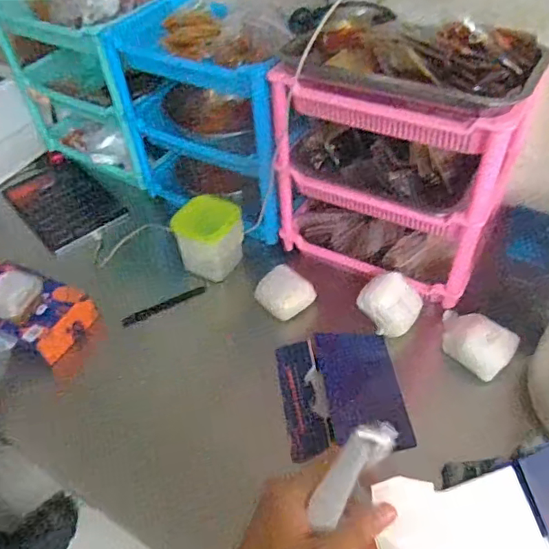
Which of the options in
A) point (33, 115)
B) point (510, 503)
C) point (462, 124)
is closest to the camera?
point (510, 503)

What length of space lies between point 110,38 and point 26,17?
24.3 centimetres

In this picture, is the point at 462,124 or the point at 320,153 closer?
the point at 462,124

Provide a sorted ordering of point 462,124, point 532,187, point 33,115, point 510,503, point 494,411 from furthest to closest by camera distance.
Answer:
1. point 33,115
2. point 532,187
3. point 494,411
4. point 462,124
5. point 510,503

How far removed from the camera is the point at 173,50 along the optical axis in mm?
785

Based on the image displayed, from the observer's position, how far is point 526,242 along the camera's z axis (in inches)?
29.81

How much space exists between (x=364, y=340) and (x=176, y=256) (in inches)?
13.02

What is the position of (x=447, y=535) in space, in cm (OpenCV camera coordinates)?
(11.7, 17.7, 35.0)

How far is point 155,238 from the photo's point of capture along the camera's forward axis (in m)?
0.840

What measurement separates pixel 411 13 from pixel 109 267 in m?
0.573

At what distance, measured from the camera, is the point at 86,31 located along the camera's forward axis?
0.816 metres

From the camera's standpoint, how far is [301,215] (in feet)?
2.928

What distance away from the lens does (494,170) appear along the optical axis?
60.0cm

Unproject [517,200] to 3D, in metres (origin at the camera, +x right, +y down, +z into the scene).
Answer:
(0.350, -0.106, 0.762)

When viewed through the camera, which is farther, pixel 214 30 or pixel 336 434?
pixel 214 30

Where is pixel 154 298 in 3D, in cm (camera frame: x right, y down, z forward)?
(-19.5, 4.0, 84.1)

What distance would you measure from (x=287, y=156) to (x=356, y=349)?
11.54 inches

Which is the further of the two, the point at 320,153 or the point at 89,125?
the point at 89,125

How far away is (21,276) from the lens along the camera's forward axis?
2.515 ft

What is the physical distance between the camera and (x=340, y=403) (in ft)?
2.262

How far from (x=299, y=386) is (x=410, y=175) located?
0.329 meters

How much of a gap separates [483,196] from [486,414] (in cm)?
27.2

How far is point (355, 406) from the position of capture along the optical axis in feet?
2.261
